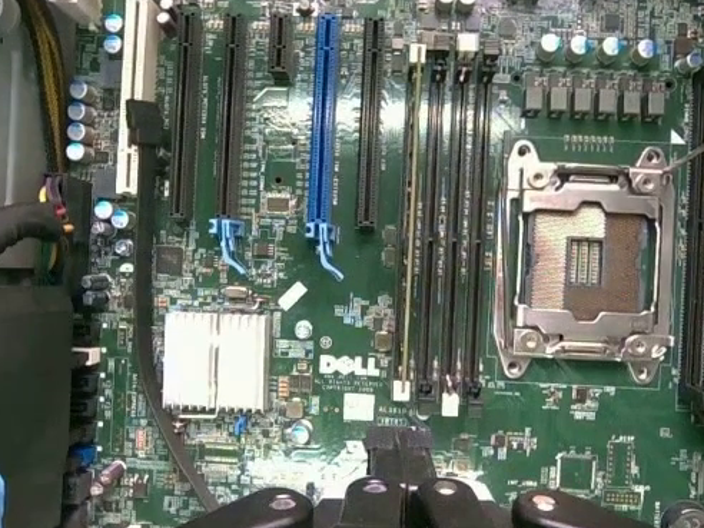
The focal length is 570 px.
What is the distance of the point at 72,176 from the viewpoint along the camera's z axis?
239mm

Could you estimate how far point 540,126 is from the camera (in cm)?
24.5

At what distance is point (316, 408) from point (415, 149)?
121 mm

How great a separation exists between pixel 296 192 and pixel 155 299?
0.080m

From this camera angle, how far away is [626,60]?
0.800ft

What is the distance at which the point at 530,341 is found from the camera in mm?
238

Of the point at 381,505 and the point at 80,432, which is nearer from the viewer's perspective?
the point at 381,505

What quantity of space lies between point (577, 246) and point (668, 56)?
3.67 inches

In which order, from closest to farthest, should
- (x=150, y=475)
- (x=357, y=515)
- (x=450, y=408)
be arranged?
(x=357, y=515) → (x=450, y=408) → (x=150, y=475)

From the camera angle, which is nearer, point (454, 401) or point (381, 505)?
point (381, 505)

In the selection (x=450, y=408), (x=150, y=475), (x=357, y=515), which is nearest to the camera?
(x=357, y=515)

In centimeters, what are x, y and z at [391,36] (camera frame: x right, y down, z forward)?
(1.8, -10.0, 24.9)

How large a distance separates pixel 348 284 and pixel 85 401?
12.6 centimetres

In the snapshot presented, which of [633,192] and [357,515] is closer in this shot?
[357,515]

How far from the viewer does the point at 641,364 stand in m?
0.240

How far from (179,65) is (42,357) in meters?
0.132

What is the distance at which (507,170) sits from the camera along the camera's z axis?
22.9cm

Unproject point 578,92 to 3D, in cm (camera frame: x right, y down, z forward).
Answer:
(9.7, -7.3, 23.8)

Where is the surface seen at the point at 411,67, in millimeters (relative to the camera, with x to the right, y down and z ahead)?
(25, -82, 236)

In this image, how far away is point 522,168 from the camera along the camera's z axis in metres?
0.242

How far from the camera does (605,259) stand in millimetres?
240

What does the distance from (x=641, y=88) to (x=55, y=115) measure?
256mm

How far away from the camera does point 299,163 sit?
0.824 feet
